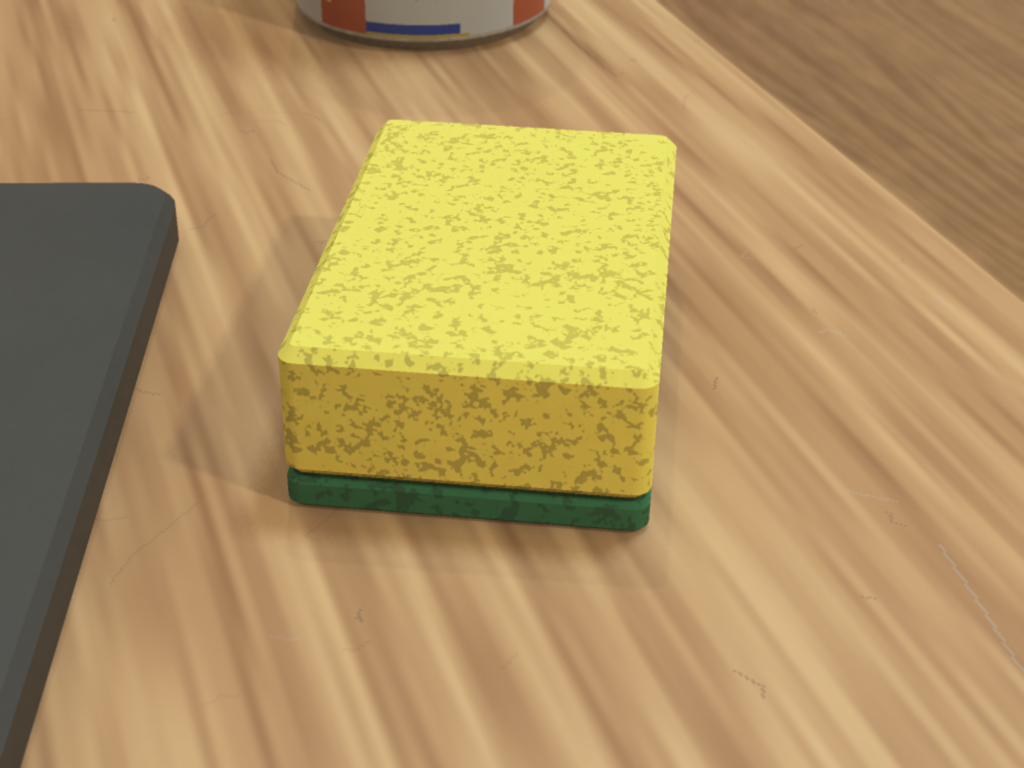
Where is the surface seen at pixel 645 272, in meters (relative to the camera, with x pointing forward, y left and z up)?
(0.278, -0.023, 0.019)

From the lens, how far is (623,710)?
9.16 inches

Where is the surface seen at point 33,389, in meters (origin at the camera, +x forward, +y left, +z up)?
(0.279, 0.081, -0.001)

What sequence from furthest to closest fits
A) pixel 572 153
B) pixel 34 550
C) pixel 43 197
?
1. pixel 43 197
2. pixel 572 153
3. pixel 34 550

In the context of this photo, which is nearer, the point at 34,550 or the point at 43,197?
the point at 34,550

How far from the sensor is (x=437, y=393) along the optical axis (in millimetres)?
256

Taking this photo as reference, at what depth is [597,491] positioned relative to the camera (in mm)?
263

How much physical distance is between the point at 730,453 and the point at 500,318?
0.051 meters

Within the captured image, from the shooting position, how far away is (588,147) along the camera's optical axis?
321mm

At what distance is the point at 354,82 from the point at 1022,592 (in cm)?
23.6

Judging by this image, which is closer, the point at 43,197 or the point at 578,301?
the point at 578,301

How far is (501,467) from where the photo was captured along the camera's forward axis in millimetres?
262

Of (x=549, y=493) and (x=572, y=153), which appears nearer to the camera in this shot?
(x=549, y=493)

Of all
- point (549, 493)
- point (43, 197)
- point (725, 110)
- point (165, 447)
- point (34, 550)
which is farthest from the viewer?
point (725, 110)

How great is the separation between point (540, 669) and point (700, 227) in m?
0.146

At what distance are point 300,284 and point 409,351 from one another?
0.085 metres

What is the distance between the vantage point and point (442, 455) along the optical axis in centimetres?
26.2

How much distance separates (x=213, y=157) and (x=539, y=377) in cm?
16.1

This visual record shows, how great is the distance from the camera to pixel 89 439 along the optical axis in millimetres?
267

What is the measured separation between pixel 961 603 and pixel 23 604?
14.0cm

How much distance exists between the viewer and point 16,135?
1.295ft

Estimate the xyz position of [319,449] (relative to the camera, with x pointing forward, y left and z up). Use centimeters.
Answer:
(26.4, 3.1, -1.1)

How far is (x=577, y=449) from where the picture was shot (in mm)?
259
